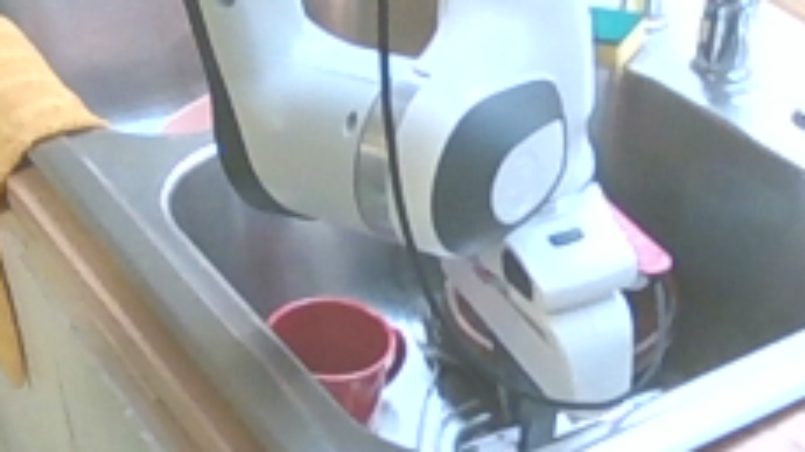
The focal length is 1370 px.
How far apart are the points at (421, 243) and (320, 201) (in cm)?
5.9
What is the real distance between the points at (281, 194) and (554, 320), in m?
0.168
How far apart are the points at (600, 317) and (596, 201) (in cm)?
7.1
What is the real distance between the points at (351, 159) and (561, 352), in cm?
17.0
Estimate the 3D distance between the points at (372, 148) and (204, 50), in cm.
9.8
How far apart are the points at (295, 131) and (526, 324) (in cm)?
20.1
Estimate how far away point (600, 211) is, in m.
0.792
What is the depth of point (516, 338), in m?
0.849
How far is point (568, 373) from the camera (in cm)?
77.6
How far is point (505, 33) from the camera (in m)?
0.699
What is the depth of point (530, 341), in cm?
82.7
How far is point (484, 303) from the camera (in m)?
0.886
